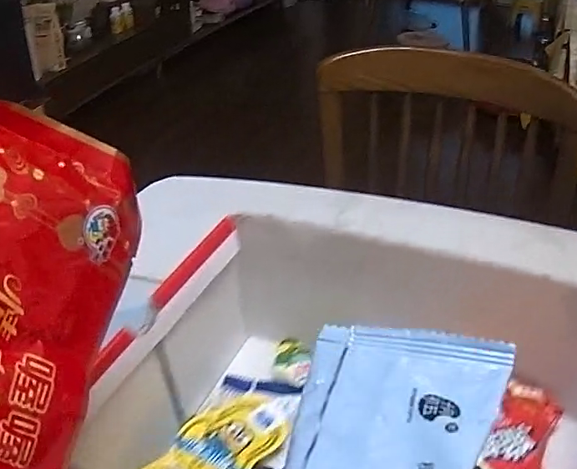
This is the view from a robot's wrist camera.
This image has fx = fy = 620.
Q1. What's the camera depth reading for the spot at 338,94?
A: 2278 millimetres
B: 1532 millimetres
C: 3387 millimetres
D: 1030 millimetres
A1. D

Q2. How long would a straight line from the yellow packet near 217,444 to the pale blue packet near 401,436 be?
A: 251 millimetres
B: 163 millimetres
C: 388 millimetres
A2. A

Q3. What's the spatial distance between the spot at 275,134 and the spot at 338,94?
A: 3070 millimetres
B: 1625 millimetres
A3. B

